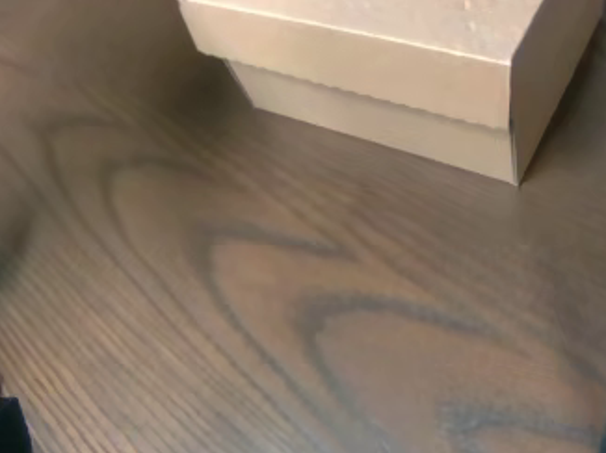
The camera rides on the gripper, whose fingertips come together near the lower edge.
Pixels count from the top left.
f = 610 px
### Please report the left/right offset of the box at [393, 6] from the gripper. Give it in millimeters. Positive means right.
37

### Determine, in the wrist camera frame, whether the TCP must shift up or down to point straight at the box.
up

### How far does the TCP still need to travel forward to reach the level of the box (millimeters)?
228

